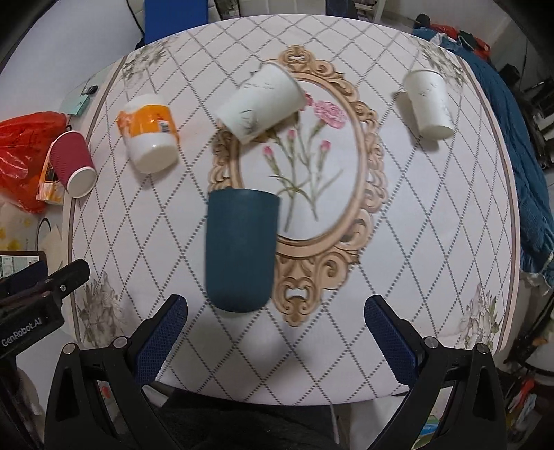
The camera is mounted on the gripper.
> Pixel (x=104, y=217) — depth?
24.7 cm
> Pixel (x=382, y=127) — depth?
22.6 cm
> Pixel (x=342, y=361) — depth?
21.2 cm
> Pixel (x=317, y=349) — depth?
21.6 cm
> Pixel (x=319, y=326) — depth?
21.8 cm
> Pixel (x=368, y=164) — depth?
22.5 cm
